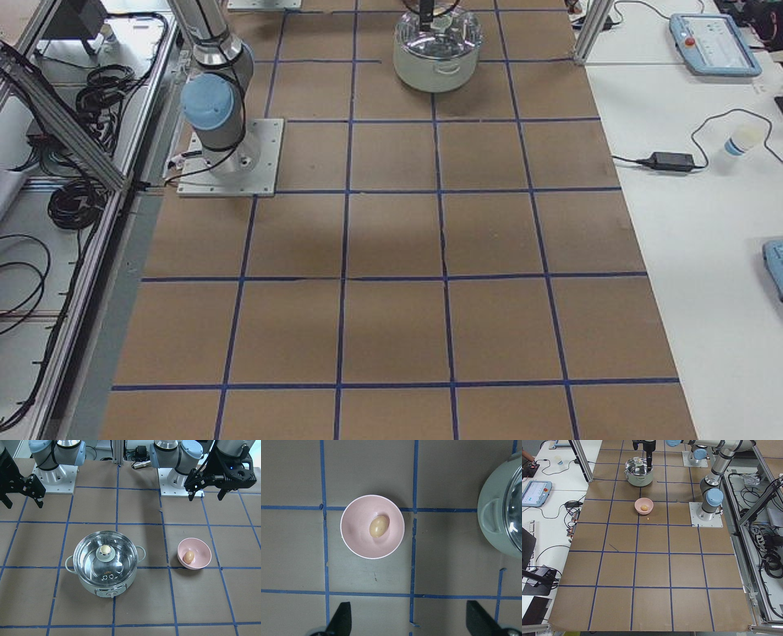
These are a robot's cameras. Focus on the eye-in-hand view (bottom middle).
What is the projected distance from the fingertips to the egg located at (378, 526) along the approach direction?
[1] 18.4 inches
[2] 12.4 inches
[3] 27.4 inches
2
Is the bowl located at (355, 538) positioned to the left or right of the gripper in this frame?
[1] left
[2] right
1
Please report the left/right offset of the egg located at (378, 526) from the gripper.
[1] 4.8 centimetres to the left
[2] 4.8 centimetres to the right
1
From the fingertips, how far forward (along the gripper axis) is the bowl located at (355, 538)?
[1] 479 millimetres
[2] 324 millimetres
2
